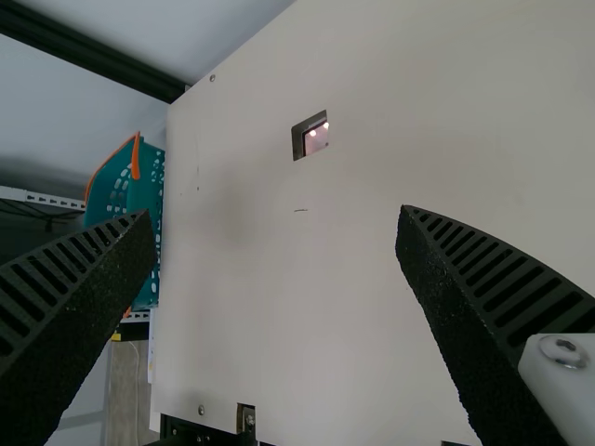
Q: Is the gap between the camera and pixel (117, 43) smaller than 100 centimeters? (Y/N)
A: Y
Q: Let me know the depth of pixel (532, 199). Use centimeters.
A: 29.3 centimeters
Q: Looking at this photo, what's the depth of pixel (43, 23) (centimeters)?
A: 59.2 centimeters
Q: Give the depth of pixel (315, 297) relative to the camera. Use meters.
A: 0.433 meters
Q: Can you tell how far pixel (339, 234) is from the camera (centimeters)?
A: 42.1 centimeters
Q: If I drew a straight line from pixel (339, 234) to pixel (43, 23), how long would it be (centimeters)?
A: 60.2 centimeters
